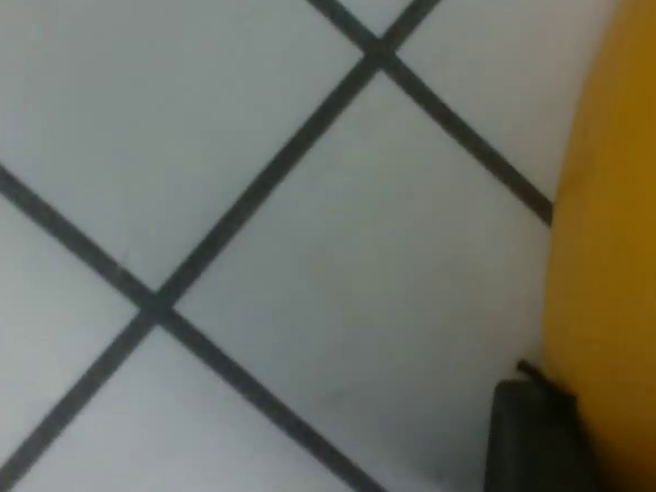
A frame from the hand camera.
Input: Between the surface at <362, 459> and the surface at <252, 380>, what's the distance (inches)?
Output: 0.7 inches
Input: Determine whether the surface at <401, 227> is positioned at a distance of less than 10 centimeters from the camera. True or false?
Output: false
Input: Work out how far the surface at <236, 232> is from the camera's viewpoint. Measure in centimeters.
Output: That's 12.6 centimeters.
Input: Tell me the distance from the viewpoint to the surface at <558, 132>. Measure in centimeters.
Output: The camera is 13.5 centimeters from the surface at <558, 132>.
